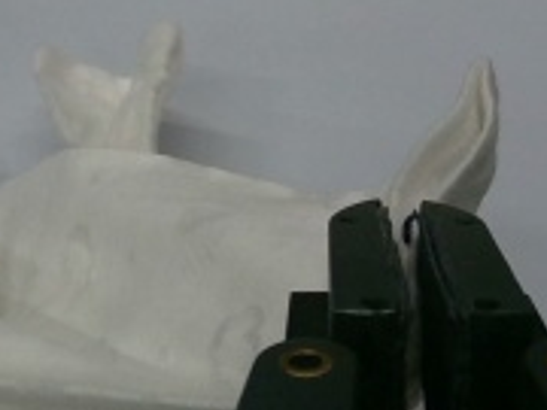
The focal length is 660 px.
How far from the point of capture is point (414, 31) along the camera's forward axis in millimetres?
314

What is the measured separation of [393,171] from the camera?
0.833 feet

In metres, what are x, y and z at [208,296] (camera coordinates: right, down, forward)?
(-0.018, 0.026, 0.191)

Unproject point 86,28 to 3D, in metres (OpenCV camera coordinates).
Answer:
(-0.088, -0.084, 0.327)

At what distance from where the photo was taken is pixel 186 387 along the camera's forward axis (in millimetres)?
175

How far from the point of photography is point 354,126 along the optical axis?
0.272 metres

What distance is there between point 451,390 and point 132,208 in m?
0.159

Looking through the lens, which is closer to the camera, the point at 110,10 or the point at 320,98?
the point at 320,98

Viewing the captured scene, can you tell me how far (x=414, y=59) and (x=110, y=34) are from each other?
0.144 metres

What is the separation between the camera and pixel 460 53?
0.986 ft

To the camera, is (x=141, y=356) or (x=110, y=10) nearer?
(x=141, y=356)

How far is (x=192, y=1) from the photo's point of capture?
1.111 feet

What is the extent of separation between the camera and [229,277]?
193 mm

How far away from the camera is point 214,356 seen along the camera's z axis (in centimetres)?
18.0

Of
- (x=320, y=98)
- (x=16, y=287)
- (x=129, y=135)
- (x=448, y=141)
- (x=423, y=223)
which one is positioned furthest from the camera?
(x=320, y=98)

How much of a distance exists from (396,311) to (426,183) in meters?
0.049

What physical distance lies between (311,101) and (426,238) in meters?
0.194

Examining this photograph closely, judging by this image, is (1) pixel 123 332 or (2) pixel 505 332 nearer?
(2) pixel 505 332

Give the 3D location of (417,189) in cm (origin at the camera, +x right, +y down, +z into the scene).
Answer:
(2.7, -0.3, 12.1)

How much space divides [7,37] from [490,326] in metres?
0.306

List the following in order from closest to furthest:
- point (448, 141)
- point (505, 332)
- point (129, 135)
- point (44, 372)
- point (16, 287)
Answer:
point (505, 332) → point (448, 141) → point (44, 372) → point (16, 287) → point (129, 135)

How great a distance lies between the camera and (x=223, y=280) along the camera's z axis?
0.633 ft
